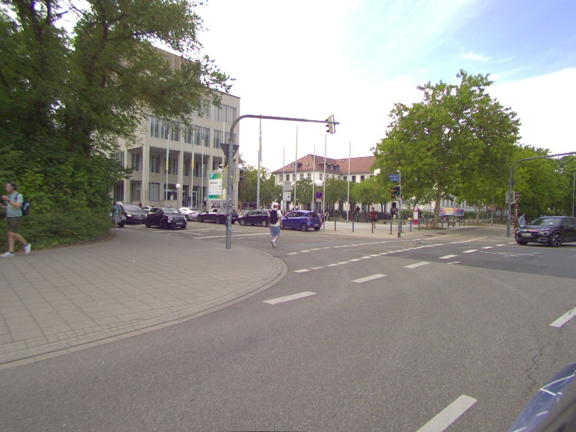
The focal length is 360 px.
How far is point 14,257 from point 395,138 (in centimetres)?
2452

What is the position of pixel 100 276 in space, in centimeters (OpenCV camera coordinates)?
(-384, 119, 710)

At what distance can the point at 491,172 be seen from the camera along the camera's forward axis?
107ft

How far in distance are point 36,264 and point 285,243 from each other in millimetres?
10154

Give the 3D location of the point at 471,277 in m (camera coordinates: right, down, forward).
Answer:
(4.28, 1.38, 8.69)

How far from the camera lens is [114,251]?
1056 cm

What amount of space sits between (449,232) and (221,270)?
2179 cm

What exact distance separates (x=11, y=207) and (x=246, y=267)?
611cm

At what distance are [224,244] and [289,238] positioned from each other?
4.45 m

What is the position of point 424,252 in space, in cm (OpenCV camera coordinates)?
(502, 129, 1355)

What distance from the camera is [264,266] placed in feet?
32.0

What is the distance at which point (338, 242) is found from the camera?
16.9 metres

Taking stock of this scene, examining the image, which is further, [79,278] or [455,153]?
[455,153]

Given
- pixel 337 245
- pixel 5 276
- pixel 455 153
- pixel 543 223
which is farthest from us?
pixel 455 153

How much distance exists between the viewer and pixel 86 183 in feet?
46.7

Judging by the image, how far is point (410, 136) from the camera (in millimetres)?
29300

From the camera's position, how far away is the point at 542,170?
4895 centimetres

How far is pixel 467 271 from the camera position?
30.7 ft

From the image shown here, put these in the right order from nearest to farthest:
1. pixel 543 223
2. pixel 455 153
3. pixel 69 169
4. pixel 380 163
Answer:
pixel 69 169 → pixel 543 223 → pixel 455 153 → pixel 380 163

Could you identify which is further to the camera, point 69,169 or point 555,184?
point 555,184

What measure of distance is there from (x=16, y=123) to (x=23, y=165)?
138 inches

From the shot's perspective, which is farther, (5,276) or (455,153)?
(455,153)

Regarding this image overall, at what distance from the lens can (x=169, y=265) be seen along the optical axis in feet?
28.8
